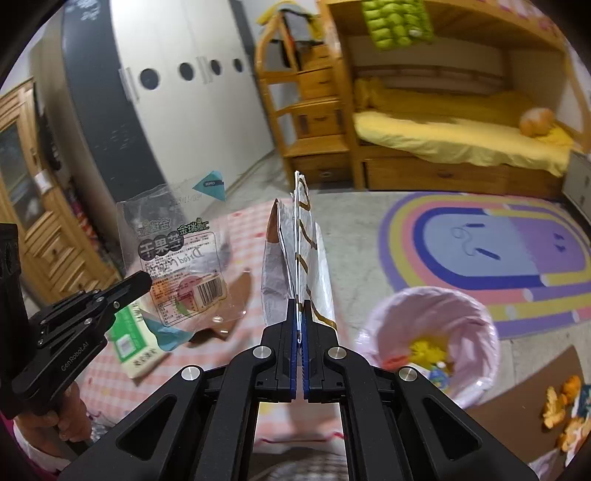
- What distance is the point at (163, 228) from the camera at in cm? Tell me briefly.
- Depth: 15.5 centimeters.
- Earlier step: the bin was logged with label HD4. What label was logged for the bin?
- HD4
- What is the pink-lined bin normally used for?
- Holding trash
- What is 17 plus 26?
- 43
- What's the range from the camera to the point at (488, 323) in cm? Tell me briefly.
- 29.5 centimeters or so.
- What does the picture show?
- A black gripper holds a thin wrapper over a checkered cloth with other packages, in a bedroom with a wooden bunk bed, a colorful rug and a lined bin.
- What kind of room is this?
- It looks like a child's bedroom with a bunk bed.
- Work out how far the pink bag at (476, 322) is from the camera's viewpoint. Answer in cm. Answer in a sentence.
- It's roughly 32.6 centimeters from the lens.
